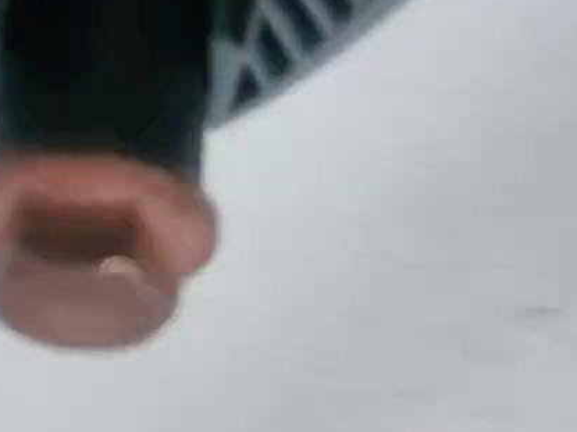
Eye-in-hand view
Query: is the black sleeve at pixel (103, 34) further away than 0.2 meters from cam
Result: no
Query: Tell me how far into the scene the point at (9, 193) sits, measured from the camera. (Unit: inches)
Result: about 3.5 inches
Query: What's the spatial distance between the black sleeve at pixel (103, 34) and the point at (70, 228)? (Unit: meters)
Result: about 0.030 meters
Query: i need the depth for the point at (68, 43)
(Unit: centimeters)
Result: about 9.4 centimeters
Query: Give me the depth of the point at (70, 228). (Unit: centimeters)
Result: about 9.0 centimeters
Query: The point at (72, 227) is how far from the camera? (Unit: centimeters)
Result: about 9.0 centimeters
